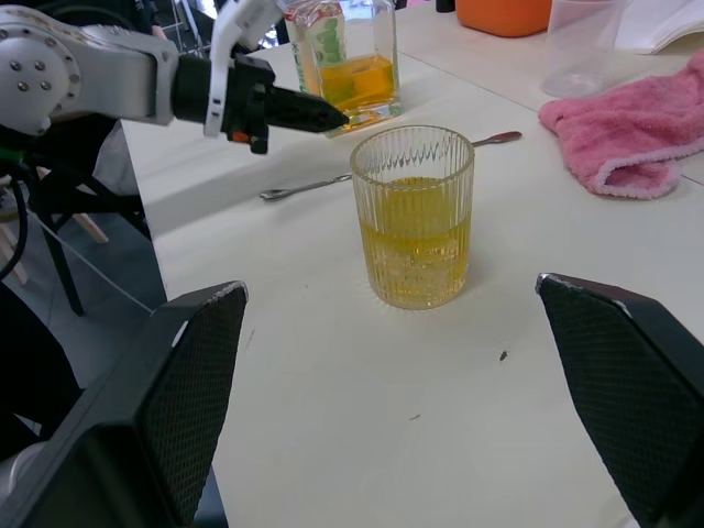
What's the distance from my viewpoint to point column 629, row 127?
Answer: Its depth is about 35 centimetres.
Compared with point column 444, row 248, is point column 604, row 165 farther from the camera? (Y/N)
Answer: Y
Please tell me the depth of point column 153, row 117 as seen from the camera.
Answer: Depth: 34 centimetres.
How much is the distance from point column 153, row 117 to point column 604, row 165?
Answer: 35 centimetres or so.
